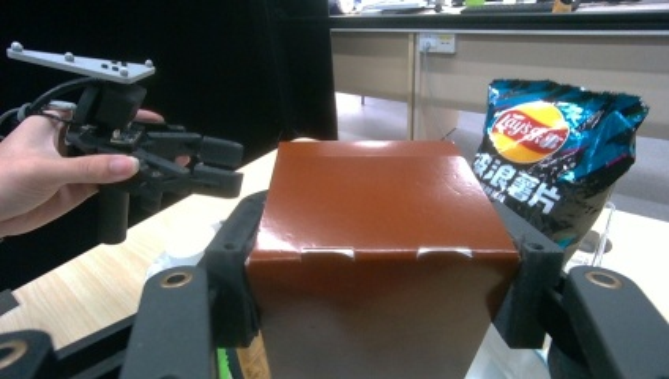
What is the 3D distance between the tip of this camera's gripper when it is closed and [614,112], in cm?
24.3

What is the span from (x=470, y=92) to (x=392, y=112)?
0.991m

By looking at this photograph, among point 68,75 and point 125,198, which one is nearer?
point 125,198

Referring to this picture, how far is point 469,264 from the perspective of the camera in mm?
69

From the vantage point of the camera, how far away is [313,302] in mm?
74

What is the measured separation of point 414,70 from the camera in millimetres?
1643

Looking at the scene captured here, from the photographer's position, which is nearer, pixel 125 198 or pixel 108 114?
pixel 108 114

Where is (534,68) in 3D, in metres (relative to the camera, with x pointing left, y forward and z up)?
(-0.799, 1.364, 0.486)

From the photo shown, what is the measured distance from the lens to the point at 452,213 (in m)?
0.078

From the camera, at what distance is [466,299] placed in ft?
0.246

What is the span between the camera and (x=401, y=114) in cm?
246.0

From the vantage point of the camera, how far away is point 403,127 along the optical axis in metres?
2.279

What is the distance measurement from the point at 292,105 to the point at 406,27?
653 millimetres

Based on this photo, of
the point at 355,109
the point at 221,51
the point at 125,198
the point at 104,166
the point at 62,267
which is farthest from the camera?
the point at 355,109

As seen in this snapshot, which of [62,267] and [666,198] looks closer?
[62,267]

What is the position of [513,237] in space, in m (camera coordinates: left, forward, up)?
(-0.039, 0.074, -0.010)

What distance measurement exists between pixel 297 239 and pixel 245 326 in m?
0.023

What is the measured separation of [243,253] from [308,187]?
0.024 m

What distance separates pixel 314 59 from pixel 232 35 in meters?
0.342

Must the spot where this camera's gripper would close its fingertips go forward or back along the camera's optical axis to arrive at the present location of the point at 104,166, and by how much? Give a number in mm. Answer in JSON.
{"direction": "forward", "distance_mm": 136}

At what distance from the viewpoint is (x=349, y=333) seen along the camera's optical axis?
81mm

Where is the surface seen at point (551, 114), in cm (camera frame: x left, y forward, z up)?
(-18.6, 29.2, 6.5)

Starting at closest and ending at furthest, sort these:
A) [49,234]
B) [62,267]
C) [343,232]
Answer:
[343,232], [62,267], [49,234]

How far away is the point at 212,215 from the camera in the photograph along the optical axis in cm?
52.7

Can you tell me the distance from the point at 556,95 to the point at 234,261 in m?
0.328

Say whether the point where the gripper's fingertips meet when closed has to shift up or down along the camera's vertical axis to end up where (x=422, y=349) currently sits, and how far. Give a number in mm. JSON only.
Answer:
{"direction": "down", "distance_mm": 33}

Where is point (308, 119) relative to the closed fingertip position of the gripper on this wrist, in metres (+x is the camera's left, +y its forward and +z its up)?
(0.130, 1.496, 0.338)
